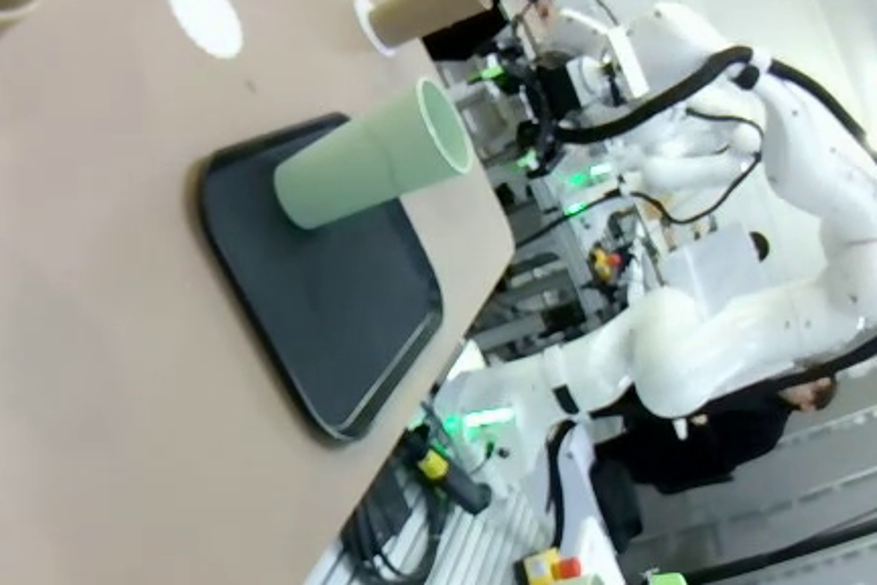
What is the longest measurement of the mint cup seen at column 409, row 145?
0.174 metres
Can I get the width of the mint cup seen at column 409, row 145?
0.073 metres
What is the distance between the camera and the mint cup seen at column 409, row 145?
0.568 metres
